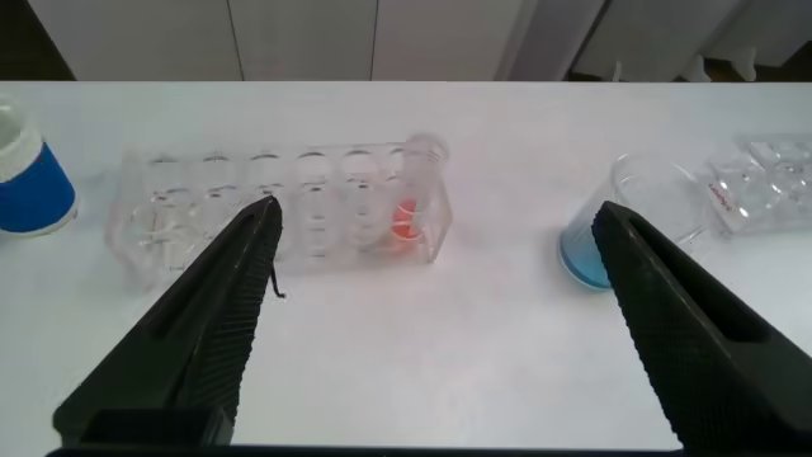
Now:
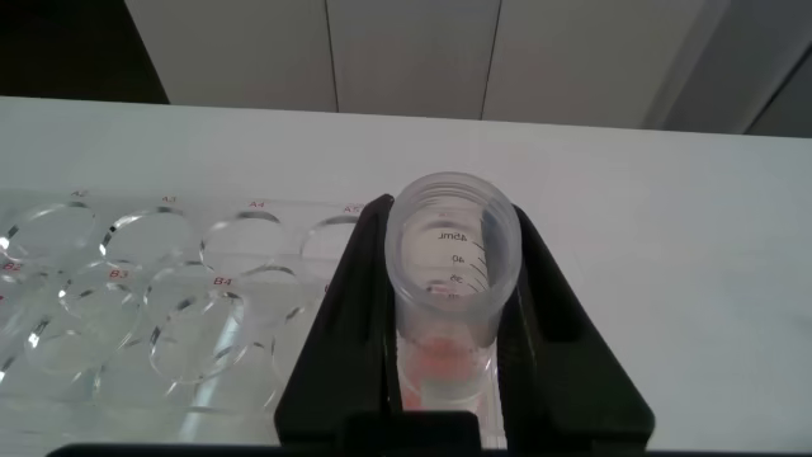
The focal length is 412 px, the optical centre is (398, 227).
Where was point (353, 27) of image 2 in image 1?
out of view
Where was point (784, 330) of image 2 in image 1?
[532, 183]
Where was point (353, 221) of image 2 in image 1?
[317, 155]
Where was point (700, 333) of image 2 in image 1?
[498, 189]
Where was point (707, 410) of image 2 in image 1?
[498, 219]
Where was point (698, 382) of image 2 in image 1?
[495, 209]
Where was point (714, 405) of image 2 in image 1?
[501, 217]
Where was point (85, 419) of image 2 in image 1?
hidden
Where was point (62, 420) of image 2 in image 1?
hidden
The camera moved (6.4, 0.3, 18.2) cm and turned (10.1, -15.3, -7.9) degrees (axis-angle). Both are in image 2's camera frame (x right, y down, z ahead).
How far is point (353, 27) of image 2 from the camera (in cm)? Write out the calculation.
Match in image 1: out of view, so can't triangulate
Depth: about 85.1 cm
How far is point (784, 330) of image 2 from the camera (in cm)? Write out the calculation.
Match in image 1: (532, 183)
Lens distortion: small
Without the rotation = (532, 183) rotated by (-10.1, 15.3, 7.9) degrees = (669, 285)
Parallax in x = 669 - 784 = -115 px
Pixels from centre = 669 - 398 = 271 px
Depth = (focal length * move right - pixels from centre * move ahead) / parallax = (412 * 6.4 - 271 * 18.2) / (-115) = (2636.8 - 4932.2) / (-115) = -2295.4 / (-115) = 20.0 cm
